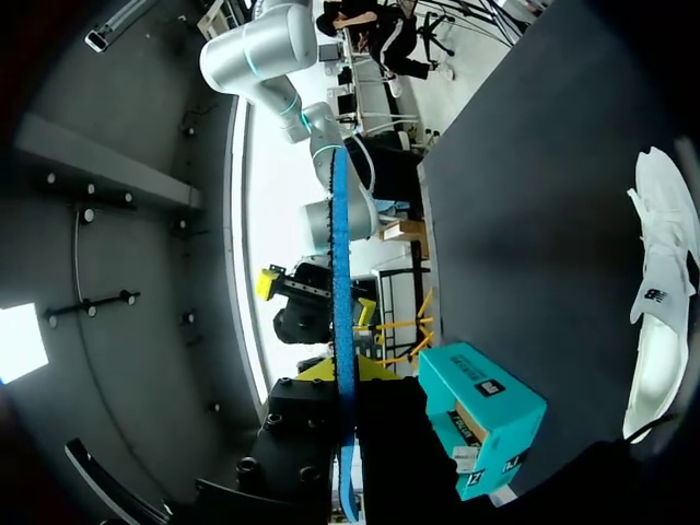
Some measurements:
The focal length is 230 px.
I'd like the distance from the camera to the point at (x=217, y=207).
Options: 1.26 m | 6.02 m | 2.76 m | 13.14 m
2.76 m
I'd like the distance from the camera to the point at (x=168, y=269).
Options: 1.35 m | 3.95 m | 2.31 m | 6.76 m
2.31 m
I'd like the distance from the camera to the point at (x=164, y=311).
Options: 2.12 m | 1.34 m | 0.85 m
2.12 m
